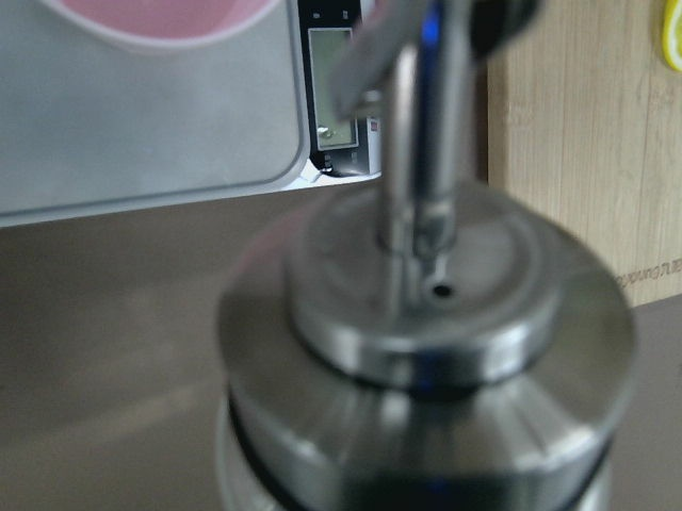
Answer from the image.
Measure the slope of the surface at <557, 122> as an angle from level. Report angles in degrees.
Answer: 1
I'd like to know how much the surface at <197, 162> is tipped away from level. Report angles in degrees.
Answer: 2
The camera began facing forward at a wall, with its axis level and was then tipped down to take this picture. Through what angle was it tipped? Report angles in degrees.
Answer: 65
